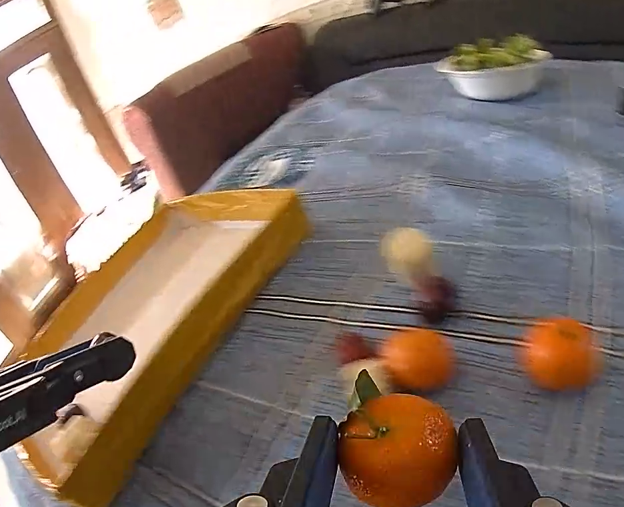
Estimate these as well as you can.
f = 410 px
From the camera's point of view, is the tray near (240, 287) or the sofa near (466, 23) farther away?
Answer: the sofa
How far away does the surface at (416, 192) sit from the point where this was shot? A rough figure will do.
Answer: ~0.36 meters
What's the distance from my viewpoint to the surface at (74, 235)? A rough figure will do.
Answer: ~2.45 meters
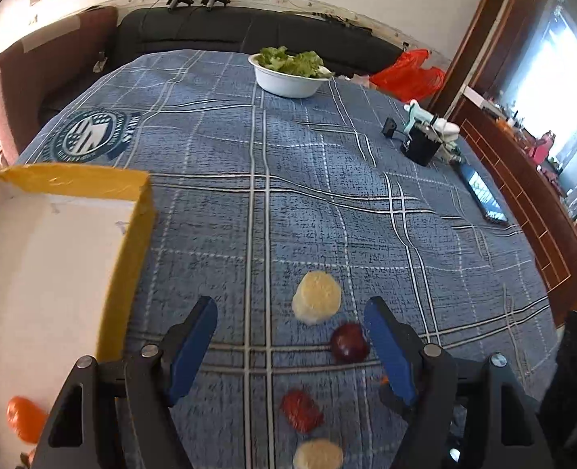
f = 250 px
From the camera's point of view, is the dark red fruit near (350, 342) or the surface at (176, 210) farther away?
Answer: the surface at (176, 210)
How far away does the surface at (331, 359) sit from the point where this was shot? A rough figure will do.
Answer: ~0.16 meters
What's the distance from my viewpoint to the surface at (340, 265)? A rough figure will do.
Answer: ~0.21 meters
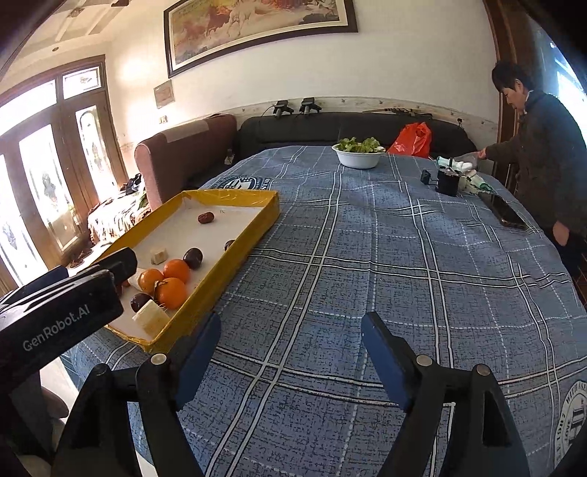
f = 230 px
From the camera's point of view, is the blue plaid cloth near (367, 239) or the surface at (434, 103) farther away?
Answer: the surface at (434, 103)
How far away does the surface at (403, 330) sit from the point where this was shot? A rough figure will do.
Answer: ~0.19 meters
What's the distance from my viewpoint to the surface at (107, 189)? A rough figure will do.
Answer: ~2.33 meters
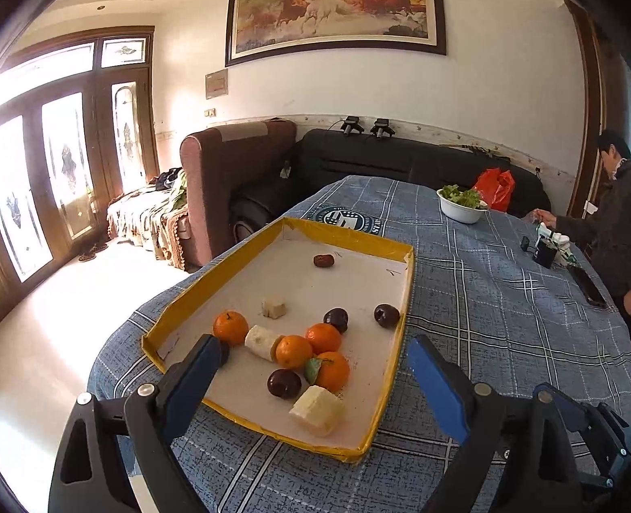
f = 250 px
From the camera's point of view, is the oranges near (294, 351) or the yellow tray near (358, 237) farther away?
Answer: the yellow tray
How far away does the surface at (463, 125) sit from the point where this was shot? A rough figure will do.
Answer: ~1.35 meters
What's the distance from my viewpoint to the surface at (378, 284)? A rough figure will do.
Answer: ~0.35 meters
